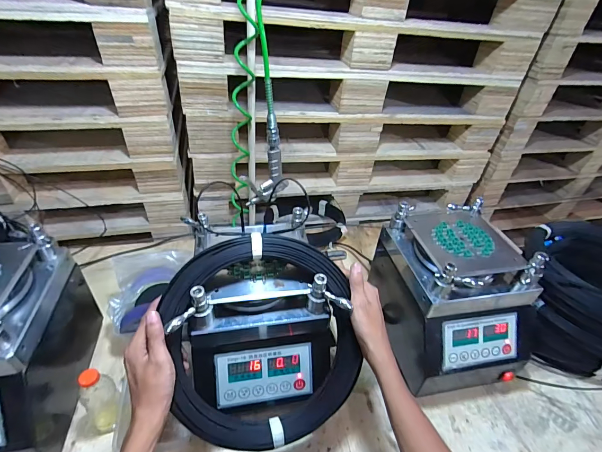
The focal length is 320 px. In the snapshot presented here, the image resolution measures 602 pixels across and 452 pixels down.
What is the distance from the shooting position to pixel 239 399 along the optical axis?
0.51 meters

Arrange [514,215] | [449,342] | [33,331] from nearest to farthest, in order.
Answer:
[33,331] < [449,342] < [514,215]

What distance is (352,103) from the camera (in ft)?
3.05

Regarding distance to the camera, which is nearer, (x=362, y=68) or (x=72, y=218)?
(x=362, y=68)

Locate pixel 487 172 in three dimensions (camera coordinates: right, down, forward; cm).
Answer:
(71.4, -20.4, 122.8)

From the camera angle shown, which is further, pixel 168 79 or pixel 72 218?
pixel 72 218

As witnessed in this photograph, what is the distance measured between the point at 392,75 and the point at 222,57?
1.529ft

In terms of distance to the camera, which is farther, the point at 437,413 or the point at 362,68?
the point at 362,68

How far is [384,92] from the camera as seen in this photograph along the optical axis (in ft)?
3.03

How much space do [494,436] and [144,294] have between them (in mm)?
747

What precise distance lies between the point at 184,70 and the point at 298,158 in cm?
38.6

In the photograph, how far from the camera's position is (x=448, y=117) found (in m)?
1.04

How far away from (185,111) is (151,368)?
26.37 inches

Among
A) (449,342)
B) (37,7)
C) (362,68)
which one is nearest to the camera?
(449,342)

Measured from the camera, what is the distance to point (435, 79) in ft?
3.00

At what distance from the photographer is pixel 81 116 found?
833 millimetres

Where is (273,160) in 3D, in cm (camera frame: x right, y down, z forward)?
(-5.3, -12.7, 61.9)

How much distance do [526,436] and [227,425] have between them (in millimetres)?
563

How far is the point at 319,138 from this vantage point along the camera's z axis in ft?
3.66

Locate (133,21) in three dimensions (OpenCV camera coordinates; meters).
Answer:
(-0.380, -0.463, 0.727)

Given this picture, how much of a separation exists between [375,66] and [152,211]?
80.6 centimetres

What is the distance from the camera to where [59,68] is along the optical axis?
0.75m

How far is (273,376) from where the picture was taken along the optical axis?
1.705 feet
